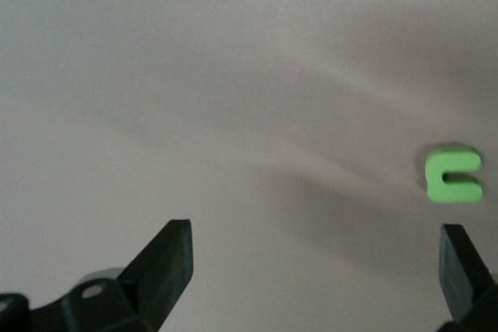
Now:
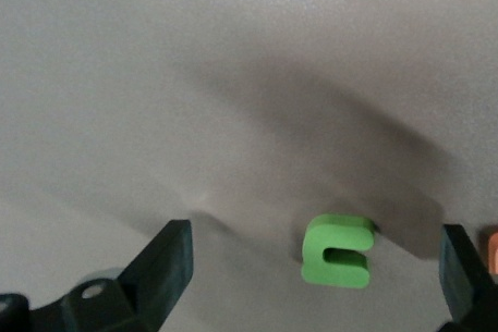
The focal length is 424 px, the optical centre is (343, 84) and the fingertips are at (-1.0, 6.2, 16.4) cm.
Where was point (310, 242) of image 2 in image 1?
[430, 170]
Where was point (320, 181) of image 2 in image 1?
[428, 122]
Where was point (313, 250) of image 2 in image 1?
[433, 176]
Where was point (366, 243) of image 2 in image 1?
[475, 165]
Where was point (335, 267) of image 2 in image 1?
[453, 187]
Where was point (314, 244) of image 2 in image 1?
[433, 171]
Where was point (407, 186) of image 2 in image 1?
out of view
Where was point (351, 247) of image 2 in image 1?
[463, 170]
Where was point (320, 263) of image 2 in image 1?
[441, 185]
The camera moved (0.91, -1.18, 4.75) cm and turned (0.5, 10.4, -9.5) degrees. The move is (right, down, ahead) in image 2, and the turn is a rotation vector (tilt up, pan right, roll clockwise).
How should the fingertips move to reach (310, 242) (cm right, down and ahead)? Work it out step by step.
Match in image 1: (430, 170)
Lens distortion: small
Corrected for the turn = (430, 170) rotated by (-0.5, -10.4, 9.5) degrees = (337, 179)
Shift in y = 179 - 242 = -63 px
Pixels from centre = 179 - 84 = 95 px
Depth = (focal length × move down - pixels from centre × move ahead) / shift = (424 × (-1.18) - 95 × 4.75) / (-63) = (-500.32 - 451.25) / (-63) = -951.57 / (-63) = 15.1 cm
Right of the camera = (x - centre x) × depth / focal length = (310 - 343) × 15.1 / 424 = -1.2 cm
Down from the camera = (y - centre y) × depth / focal length = (242 - 84) × 15.1 / 424 = 5.6 cm
Offset = (right, down, depth) - fingertips = (-1.2, 5.6, 15.1) - (-1.0, 6.2, 16.4) = (-0.2, -0.6, -1.3) cm
Would closing now pinch that exact spot? yes
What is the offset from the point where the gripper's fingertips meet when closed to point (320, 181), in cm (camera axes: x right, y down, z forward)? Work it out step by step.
Match in image 1: (428, 122)
Lens distortion: small
Corrected for the turn = (428, 122) rotated by (-0.5, -10.4, 9.5) degrees = (343, 132)
Shift in y = 132 - 181 = -49 px
Pixels from centre = 132 - 84 = 48 px
Depth = (focal length × move down - pixels from centre × move ahead) / shift = (424 × (-1.18) - 48 × 4.75) / (-49) = (-500.32 - 228) / (-49) = -728.32 / (-49) = 14.9 cm
Right of the camera = (x - centre x) × depth / focal length = (320 - 343) × 14.9 / 424 = -0.8 cm
Down from the camera = (y - centre y) × depth / focal length = (181 - 84) × 14.9 / 424 = 3.4 cm
Offset = (right, down, depth) - fingertips = (-0.8, 3.4, 14.9) - (-1.0, 6.2, 16.4) = (0.2, -2.8, -1.5) cm
Would closing now pinch that exact spot? no
